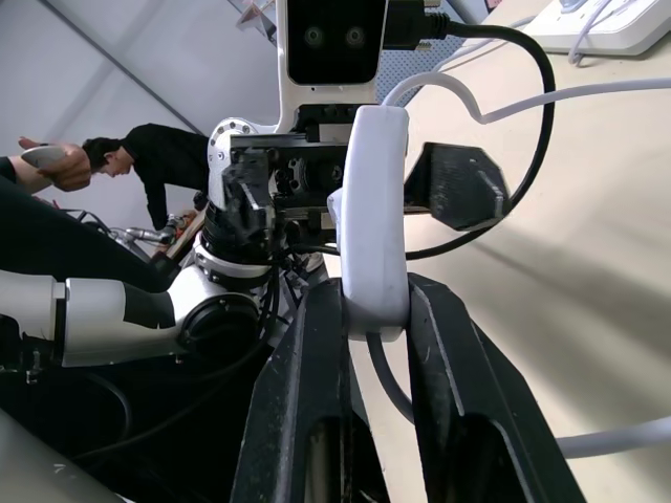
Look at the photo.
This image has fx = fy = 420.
**Question:** Compute the depth of the switch at pixel (375, 210) in camera coordinates.
A) 3.6 in
B) 2.0 in
C) 1.2 in
D) 6.4 in
**Answer:** A

**Question:** will need to grip the switch at pixel (375, 210), how wide is it
**Answer:** 0.5 in

